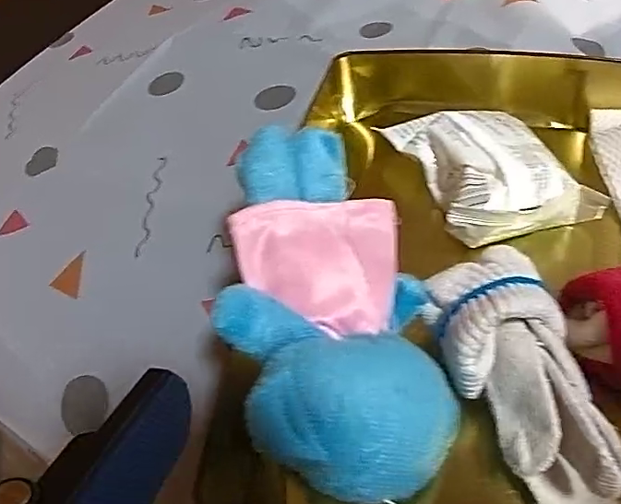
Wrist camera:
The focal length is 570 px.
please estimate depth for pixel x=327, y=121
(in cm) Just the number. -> 32.5
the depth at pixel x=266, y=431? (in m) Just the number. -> 0.161
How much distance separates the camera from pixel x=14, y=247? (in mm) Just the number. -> 339
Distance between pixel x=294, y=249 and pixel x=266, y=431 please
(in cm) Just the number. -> 7.2
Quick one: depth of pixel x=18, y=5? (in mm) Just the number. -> 678
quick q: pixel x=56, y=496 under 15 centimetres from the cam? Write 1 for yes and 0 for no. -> 1
